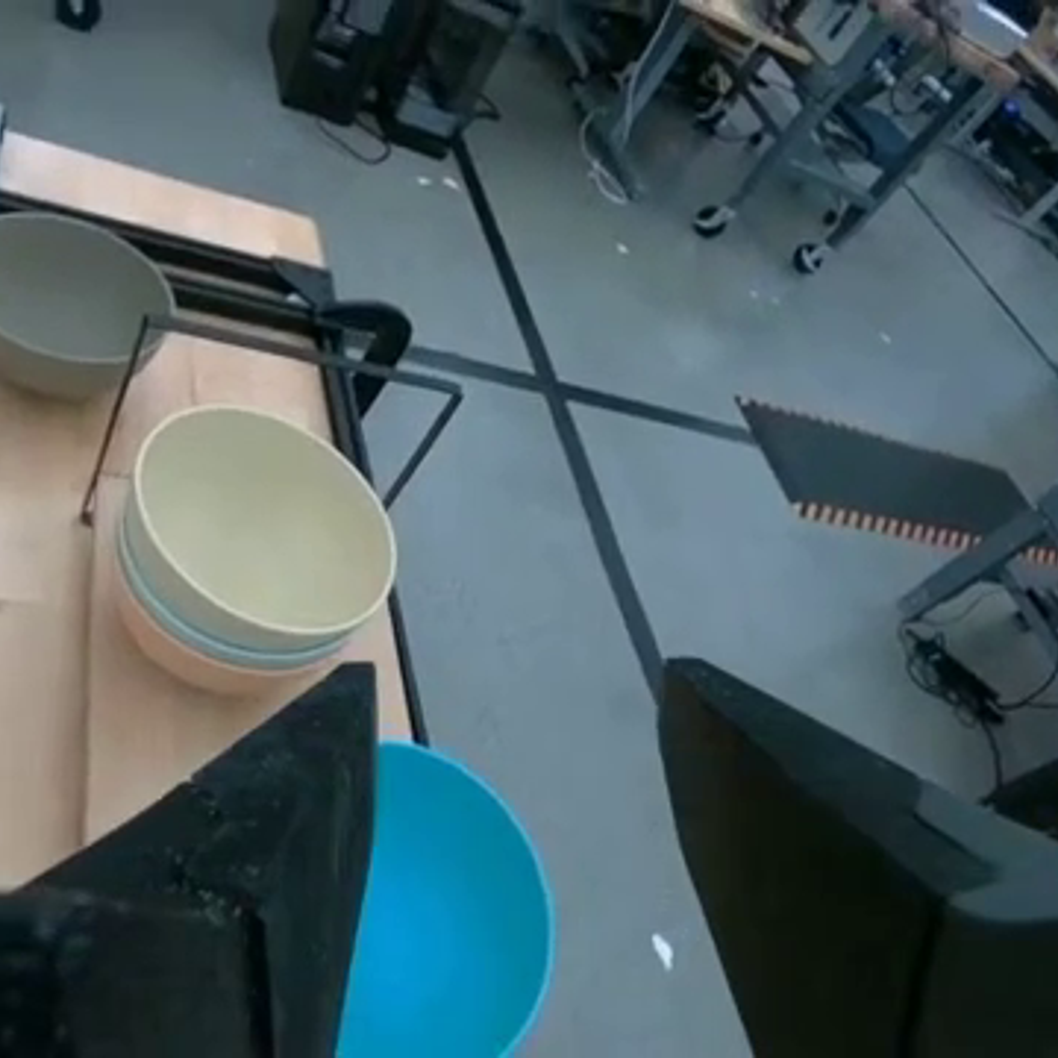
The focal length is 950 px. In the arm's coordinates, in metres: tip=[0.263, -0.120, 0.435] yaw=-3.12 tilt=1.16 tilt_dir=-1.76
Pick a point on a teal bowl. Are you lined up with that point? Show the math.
Teal bowl: pixel (451, 974)
Where the gripper would land if lowered vertically: below the image
Offset right in the image ≈ 0.161 m
Offset up in the image ≈ 0.090 m
Image right, in the arm's axes = (cos(yaw), sin(yaw)) = (cos(-3.12), sin(-3.12)) = (-1.000, -0.022)
Image up, in the arm's axes = (-sin(yaw), cos(yaw)) = (0.022, -1.000)
Move = offset right * image right + offset up * image up = 0.161 * (-1.000, -0.022) + 0.090 * (0.022, -1.000) = (-0.159, -0.094) m
New position = tip + move = (0.263, -0.120) + (-0.159, -0.094) = (0.104, -0.214) m
Distance to move = sqrt((-0.159)^2 + (-0.094)^2) = 0.185 m
Lined up (within 0.02 m)? 0.185 >= 0.02, so no
